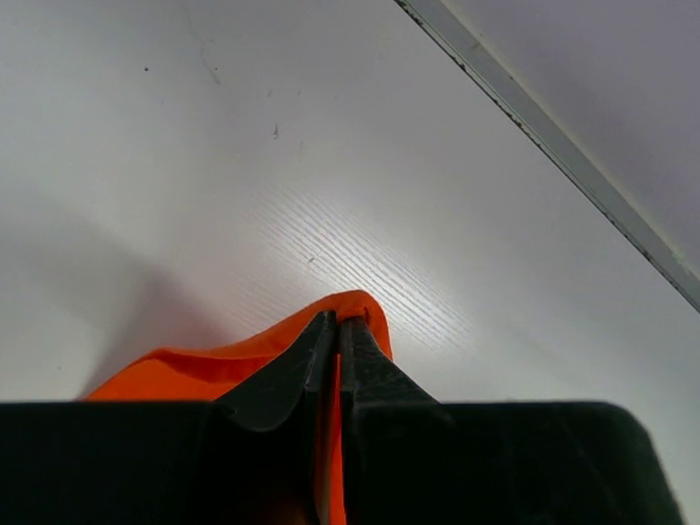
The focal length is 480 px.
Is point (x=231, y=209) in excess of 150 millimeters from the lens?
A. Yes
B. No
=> A
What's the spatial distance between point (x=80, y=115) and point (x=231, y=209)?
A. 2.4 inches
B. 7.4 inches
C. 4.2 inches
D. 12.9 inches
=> C
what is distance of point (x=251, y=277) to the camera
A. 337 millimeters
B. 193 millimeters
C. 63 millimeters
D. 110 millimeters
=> A
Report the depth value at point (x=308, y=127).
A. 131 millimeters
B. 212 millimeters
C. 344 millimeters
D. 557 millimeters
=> C
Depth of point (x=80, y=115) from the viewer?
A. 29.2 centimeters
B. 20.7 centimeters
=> A
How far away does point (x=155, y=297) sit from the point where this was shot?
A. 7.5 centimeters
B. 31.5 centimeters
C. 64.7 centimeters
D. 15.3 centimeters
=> B
